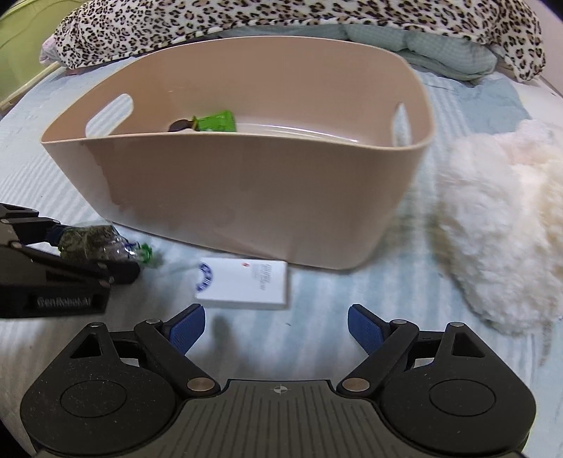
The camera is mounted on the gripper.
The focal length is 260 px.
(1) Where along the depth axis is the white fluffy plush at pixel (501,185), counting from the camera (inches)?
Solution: 4.6 in
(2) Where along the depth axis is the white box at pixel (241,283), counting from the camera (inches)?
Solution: 6.8 in
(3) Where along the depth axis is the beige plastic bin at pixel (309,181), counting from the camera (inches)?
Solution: 4.3 in
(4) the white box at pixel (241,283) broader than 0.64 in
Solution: yes
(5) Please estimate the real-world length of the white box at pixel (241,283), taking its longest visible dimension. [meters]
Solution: 0.060 m
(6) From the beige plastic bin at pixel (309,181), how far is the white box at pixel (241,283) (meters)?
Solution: 0.089 m
